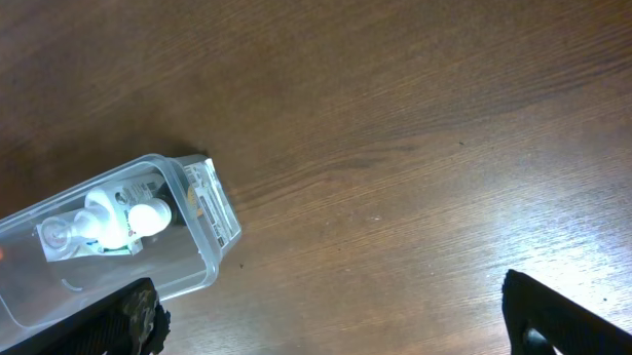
For this image, determine the depth of pixel [419, 339]. Give it in millimetres. Return JSON.
=> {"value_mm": 395}
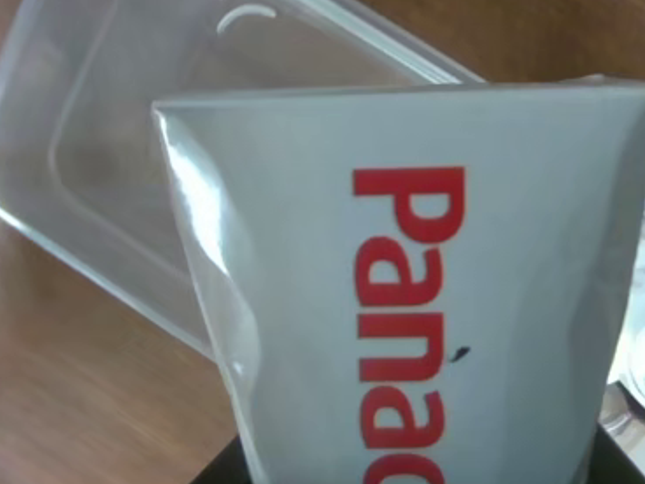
For this image, determine the depth of pixel [170, 453]. Give it in millimetres. Return JSON.
=> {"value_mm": 353}
